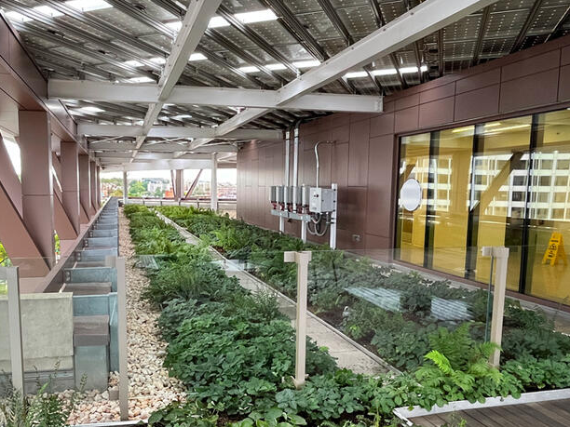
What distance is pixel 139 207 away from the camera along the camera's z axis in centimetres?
2266

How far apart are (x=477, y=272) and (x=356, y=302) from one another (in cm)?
122

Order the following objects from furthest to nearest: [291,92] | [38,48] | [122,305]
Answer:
[291,92] > [38,48] > [122,305]

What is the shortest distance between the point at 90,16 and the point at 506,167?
664 cm

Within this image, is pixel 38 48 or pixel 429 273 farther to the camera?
pixel 38 48

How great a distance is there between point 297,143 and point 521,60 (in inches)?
348

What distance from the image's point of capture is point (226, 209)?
34.4 metres

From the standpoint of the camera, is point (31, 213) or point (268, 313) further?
point (31, 213)

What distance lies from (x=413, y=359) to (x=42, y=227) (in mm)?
6474

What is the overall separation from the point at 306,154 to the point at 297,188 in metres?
1.77

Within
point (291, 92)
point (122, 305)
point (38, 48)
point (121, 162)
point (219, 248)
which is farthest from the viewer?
point (121, 162)

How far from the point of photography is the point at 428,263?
5.66 meters

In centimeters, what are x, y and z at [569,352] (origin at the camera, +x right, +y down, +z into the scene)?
(275, 138, 492)

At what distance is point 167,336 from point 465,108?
6.52 m

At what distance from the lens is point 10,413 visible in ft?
8.42

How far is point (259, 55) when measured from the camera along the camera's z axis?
7.49 metres

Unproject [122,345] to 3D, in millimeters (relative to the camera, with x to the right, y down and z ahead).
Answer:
(-1289, 1048, 3552)

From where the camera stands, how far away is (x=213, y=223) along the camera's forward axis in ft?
49.9

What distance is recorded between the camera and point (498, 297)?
15.3 feet

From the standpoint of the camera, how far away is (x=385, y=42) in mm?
6120

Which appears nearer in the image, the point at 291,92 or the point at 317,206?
the point at 291,92

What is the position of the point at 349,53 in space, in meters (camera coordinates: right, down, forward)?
(0.86, -2.22, 6.93)

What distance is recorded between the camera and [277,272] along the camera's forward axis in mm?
4916
